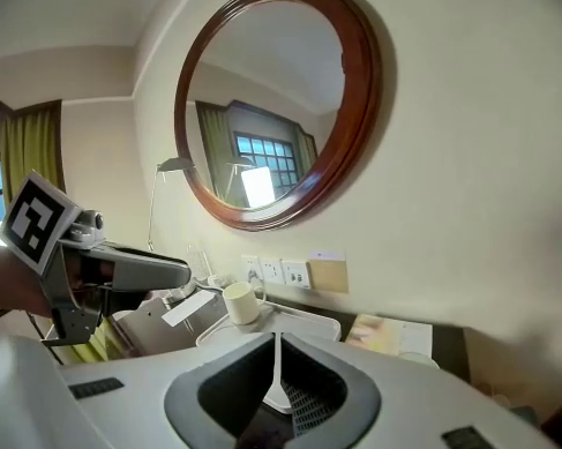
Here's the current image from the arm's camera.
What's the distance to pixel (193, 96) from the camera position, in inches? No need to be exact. ~23 inches
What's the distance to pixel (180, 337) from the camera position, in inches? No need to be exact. ~17 inches
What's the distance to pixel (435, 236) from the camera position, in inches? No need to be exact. ~11 inches
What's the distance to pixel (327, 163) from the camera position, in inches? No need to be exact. ~14 inches
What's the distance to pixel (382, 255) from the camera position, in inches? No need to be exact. ~13 inches
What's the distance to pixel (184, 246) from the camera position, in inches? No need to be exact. ~39 inches
